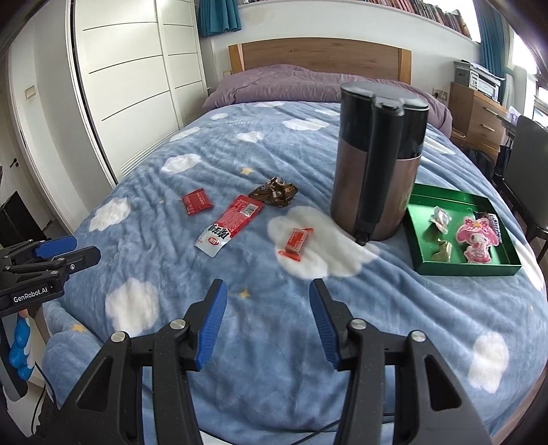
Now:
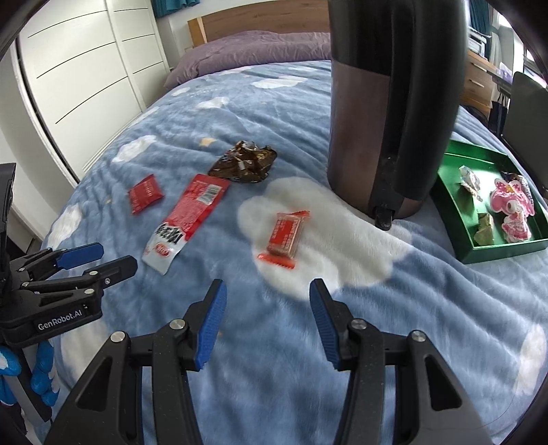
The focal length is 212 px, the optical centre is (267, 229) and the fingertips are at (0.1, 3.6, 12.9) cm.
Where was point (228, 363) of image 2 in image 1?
[252, 312]
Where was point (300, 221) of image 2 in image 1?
[307, 234]
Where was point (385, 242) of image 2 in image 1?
[358, 251]
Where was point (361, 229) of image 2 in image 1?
[344, 242]
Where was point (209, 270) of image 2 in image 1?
[246, 257]
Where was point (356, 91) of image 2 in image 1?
[348, 157]
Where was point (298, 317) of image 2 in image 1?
[299, 289]
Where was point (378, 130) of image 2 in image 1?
[359, 182]
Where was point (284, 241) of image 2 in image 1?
[295, 244]
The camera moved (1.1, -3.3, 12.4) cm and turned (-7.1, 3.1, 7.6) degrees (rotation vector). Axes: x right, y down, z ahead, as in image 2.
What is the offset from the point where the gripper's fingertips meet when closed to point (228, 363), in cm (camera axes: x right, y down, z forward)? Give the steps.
In image 1: (252, 312)
Lens distortion: too large to triangulate
Estimated depth ≈ 14.8 cm
Right of the camera ≈ -3.2 cm
Down from the camera ≈ 11.1 cm
Offset = (right, down, depth) − fingertips = (-3.2, 11.1, 14.8) − (0.1, 3.6, 12.9) = (-3.3, 7.5, 1.9) cm
Between the fingers? no
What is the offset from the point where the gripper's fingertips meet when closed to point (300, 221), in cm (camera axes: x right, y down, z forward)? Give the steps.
In image 1: (307, 234)
Lens distortion: small
Corrected for the turn = (307, 234) rotated by (7.1, -3.1, -7.6) degrees = (294, 203)
Disparity in y = 203 − 221 = -18 px
Pixels from centre = 203 − 229 = -26 px
Depth = (focal length × move down − pixels from centre × move ahead) / disparity = (212 × (-3.3) − (-26) × 12.4) / (-18) = (-699.6 − (-322.4)) / (-18) = -377.2 / (-18) = 21.0 cm
Right of the camera = (x − centre x) × depth / focal length = (300 − 267) × 21.0 / 212 = 3.3 cm
Down from the camera = (y − centre y) × depth / focal length = (221 − 229) × 21.0 / 212 = -0.8 cm
Offset = (right, down, depth) − fingertips = (3.3, -0.8, 21.0) − (0.1, 3.6, 12.9) = (3.2, -4.4, 8.1) cm
Between the fingers? no
